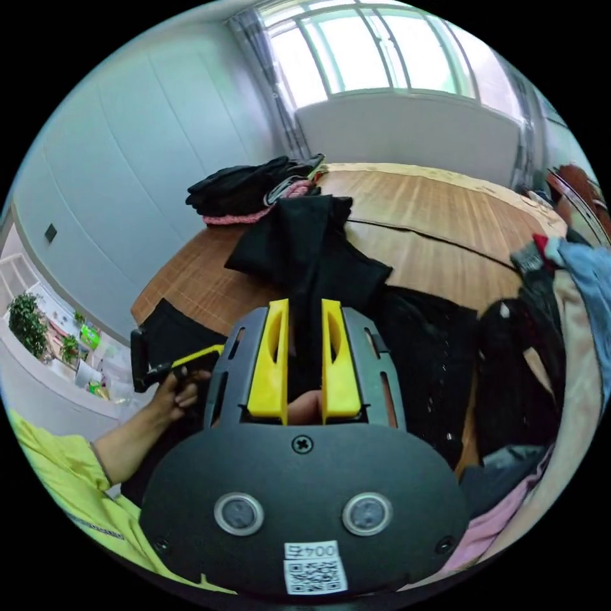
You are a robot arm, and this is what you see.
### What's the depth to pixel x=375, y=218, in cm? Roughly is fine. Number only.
50

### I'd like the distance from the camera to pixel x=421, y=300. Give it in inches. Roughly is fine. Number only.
12

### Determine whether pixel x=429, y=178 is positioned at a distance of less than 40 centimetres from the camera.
no

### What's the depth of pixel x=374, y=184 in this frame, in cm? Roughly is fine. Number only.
66

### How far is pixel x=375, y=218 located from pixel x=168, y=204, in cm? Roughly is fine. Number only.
152

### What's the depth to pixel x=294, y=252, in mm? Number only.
343

